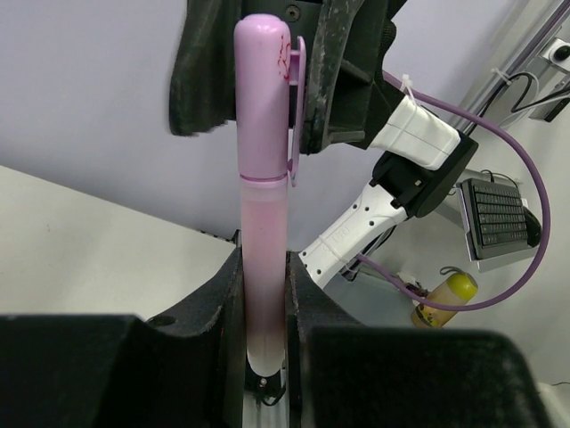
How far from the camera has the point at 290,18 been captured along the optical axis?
0.459 ft

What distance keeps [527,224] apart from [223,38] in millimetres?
956

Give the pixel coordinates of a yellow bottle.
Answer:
(445,299)

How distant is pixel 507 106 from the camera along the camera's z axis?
64.9cm

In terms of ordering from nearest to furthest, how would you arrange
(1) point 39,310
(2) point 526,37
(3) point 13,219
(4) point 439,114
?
(1) point 39,310 < (3) point 13,219 < (2) point 526,37 < (4) point 439,114

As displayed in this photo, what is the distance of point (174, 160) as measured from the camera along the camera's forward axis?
27.99 inches

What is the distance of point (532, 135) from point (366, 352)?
3.375ft

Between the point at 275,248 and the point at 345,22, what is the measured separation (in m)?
0.066

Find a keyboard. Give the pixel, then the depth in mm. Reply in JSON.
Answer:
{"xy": [499, 218], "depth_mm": 693}

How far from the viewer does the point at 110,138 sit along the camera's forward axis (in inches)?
26.48

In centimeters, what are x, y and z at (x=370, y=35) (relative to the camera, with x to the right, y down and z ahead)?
(3.4, -7.1, 13.5)

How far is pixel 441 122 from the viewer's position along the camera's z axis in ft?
1.254

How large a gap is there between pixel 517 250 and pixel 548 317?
28.68 inches

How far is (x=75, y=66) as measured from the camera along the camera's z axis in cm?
59.7

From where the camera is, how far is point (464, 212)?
24.20 inches

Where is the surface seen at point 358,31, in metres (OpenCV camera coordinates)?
(0.029, -0.072, 0.134)

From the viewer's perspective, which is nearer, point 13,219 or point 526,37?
point 13,219

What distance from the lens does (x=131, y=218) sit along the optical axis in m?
0.697

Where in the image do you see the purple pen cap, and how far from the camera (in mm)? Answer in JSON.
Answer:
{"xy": [263, 98], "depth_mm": 86}
